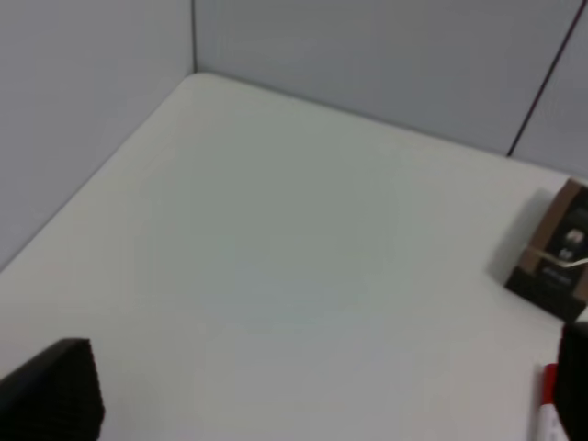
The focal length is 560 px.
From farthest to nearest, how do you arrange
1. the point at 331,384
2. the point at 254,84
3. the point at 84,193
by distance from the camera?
the point at 254,84
the point at 84,193
the point at 331,384

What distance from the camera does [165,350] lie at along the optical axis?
0.43m

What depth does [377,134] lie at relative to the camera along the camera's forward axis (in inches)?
24.50

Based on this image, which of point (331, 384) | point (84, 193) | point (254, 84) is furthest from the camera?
point (254, 84)

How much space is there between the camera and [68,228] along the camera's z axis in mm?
499

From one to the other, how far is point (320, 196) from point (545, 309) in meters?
0.23

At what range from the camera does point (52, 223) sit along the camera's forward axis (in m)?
0.50

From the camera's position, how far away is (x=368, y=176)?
57.9cm

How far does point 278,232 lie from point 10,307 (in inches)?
8.98

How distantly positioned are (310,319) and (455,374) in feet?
0.40

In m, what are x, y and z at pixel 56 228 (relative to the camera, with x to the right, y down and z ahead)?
(-0.215, 0.004, 0.497)

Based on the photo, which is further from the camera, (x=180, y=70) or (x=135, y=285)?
(x=180, y=70)

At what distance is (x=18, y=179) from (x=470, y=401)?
1.291 ft

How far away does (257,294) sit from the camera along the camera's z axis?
47.2cm

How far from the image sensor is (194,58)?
2.186 ft

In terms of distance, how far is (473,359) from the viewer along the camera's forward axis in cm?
45.1

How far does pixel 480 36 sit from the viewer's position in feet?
1.74

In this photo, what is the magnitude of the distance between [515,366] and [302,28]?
388mm

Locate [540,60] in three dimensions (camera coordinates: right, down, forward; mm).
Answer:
(225, -152, 524)

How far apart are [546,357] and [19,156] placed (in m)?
0.45

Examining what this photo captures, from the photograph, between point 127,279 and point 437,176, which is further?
point 437,176

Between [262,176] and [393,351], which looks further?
[262,176]

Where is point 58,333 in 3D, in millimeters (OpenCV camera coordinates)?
(-182, 83, 426)
